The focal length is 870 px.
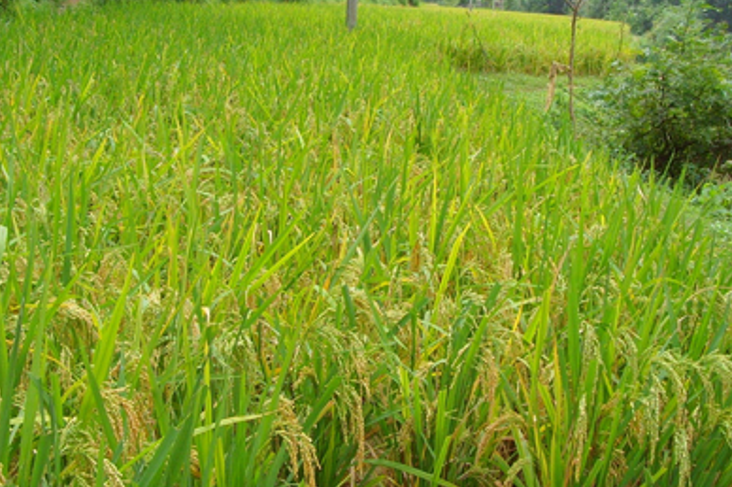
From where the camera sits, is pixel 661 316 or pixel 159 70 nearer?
pixel 661 316

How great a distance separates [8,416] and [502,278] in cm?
122

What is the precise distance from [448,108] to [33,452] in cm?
344

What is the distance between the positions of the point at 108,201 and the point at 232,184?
0.34 m

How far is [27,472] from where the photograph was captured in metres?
1.13

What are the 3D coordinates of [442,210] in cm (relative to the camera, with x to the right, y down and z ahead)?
(20, -9, 224)

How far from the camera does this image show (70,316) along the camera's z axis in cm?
153

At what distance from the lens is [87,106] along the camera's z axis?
3.44 m

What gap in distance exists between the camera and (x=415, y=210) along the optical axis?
225 centimetres

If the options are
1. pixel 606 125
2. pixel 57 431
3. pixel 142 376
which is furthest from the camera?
pixel 606 125

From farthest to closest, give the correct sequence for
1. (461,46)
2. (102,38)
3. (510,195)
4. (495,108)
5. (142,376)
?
(461,46), (102,38), (495,108), (510,195), (142,376)

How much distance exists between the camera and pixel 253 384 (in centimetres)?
154

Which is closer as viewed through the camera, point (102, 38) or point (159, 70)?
point (159, 70)

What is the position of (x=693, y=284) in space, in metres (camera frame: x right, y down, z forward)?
(0.76, 0.09, 2.07)

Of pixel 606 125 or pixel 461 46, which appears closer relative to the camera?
pixel 606 125

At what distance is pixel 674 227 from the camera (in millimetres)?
2609

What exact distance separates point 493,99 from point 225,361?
149 inches

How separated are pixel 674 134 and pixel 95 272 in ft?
19.0

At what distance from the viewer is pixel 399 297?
1.94 metres

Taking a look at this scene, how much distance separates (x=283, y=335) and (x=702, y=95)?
5.88 meters

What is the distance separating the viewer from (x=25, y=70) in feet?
12.5

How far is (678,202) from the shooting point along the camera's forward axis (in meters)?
2.62

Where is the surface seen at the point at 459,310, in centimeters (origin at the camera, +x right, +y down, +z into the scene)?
(20, 14, 186)
